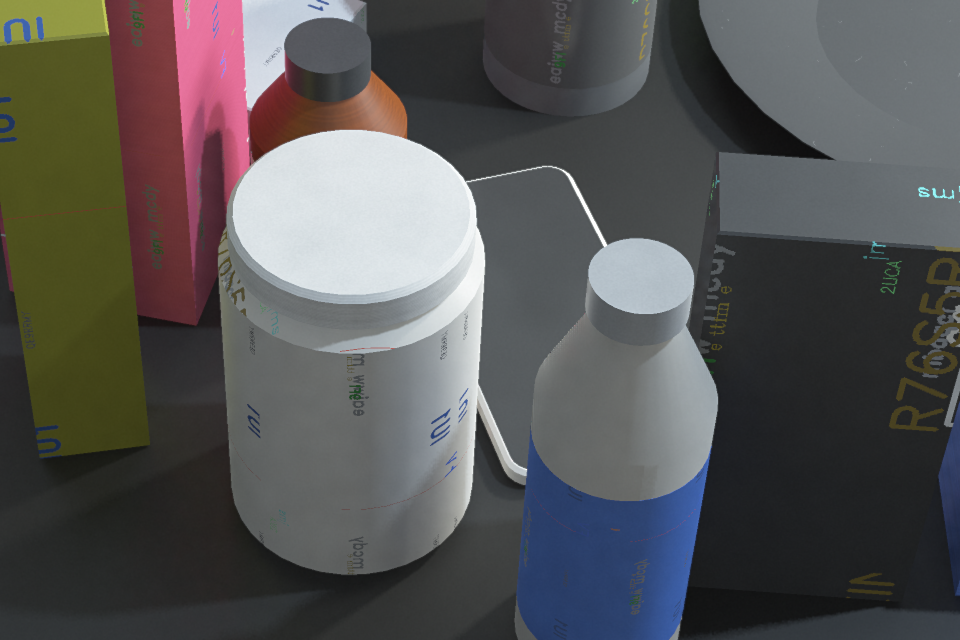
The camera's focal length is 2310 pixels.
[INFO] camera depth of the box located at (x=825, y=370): 704 millimetres
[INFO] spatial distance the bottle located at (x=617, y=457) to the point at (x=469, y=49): 344 millimetres
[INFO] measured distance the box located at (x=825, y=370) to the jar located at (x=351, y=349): 144 millimetres
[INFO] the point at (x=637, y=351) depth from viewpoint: 658 millimetres
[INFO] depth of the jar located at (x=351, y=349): 698 millimetres
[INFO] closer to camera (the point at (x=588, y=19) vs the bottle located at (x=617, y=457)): the bottle located at (x=617, y=457)
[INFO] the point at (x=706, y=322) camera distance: 692 millimetres
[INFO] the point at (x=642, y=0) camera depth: 921 millimetres
